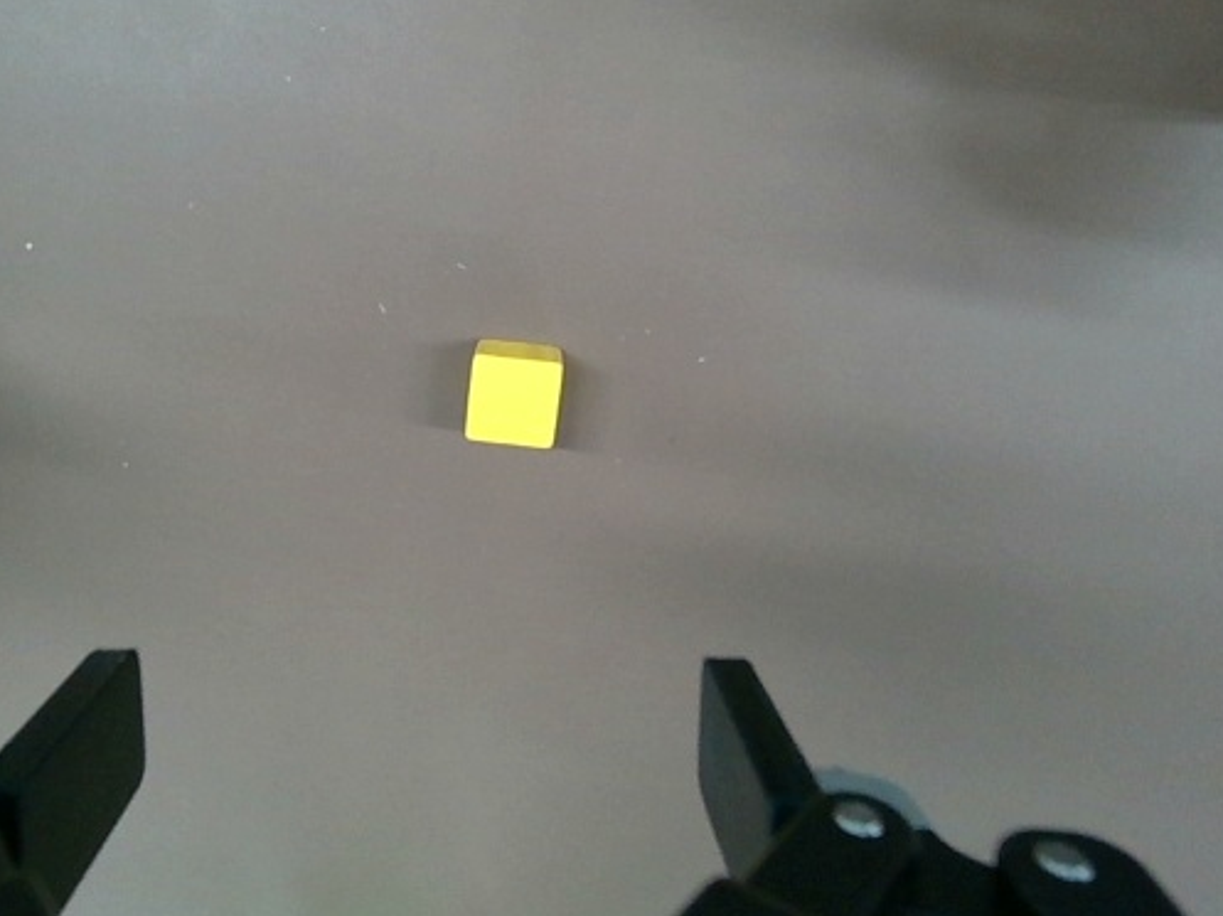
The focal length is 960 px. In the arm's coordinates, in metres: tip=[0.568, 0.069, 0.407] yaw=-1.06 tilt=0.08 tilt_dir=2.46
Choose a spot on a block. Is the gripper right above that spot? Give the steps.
Block: at (513, 395)
Going straight down, the gripper lands at: (518, 334)
Error right in the picture ≈ -0.001 m
Error up in the picture ≈ -0.027 m
Picture right, in the arm's axes = (cos(yaw), sin(yaw)) = (cos(-1.06), sin(-1.06)) = (0.489, -0.872)
Picture up, in the arm's axes = (-sin(yaw), cos(yaw)) = (0.872, 0.489)
Move = error right · picture right + error up · picture up = -0.001 · (0.489, -0.872) + (-0.027) · (0.872, 0.489) = (-0.024, -0.012) m
New position = tip + move = (0.568, 0.069) + (-0.024, -0.012) = (0.544, 0.057) m
Distance to move = √((-0.024)² + (-0.012)²) = 0.027 m
Lined up (within 0.02 m)? 0.027 ≥ 0.02, so no
